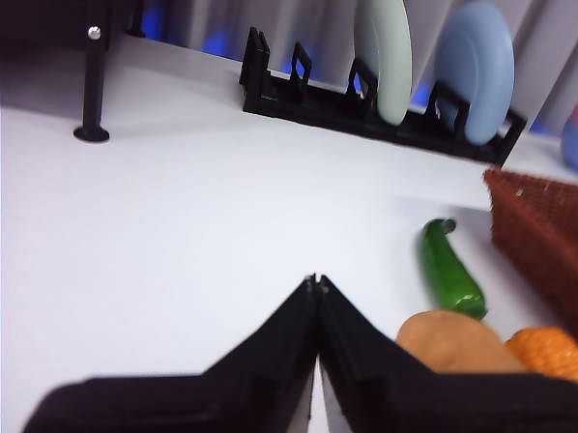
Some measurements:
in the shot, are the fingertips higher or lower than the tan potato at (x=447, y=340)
higher
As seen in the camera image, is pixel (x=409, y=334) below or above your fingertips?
below
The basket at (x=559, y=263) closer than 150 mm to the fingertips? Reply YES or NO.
NO
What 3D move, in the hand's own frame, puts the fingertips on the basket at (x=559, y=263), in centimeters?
right 19.4 cm, down 9.8 cm, forward 19.8 cm
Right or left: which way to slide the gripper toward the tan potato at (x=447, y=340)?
right
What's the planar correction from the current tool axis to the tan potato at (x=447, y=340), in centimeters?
right 6.5 cm, down 6.8 cm
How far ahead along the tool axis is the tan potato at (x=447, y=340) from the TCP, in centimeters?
approximately 6.4 cm
